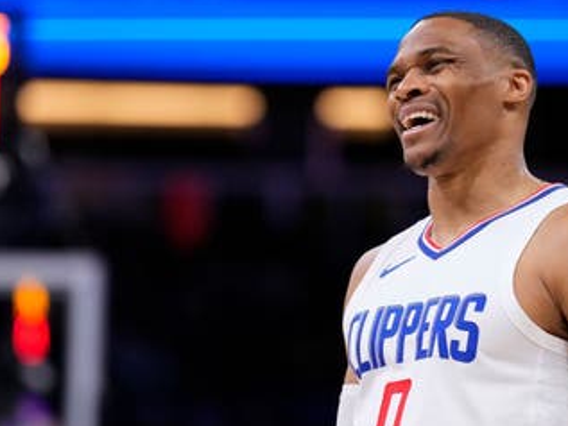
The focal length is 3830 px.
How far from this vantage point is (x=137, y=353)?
23076 mm

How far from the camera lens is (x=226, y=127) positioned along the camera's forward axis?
2437cm

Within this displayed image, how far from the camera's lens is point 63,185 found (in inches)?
938

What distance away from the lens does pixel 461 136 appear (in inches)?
239

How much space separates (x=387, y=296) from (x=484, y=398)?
19.6 inches

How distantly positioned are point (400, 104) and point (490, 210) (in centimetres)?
23

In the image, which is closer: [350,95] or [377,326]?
[377,326]

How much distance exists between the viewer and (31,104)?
24.3 metres

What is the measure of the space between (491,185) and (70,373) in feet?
39.3

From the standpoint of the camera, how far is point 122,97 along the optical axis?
78.7 ft

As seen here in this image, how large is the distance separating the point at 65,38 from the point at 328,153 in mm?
3854

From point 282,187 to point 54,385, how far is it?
18.9 ft

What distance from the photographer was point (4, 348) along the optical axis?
752 inches

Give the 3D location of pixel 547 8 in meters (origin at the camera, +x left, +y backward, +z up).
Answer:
(-1.34, -19.50, 1.05)

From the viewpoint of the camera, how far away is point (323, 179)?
2405cm

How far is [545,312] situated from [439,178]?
565 mm

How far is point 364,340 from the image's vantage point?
619 cm

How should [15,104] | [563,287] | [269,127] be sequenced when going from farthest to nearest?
1. [269,127]
2. [15,104]
3. [563,287]

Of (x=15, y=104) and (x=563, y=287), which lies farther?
(x=15, y=104)

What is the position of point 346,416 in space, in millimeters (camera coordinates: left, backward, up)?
(-105, -6434, -342)

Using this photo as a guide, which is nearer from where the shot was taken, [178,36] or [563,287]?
[563,287]

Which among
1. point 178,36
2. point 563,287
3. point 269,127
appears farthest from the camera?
point 269,127

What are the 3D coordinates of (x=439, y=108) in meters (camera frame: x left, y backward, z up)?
(-0.25, -6.08, 0.17)
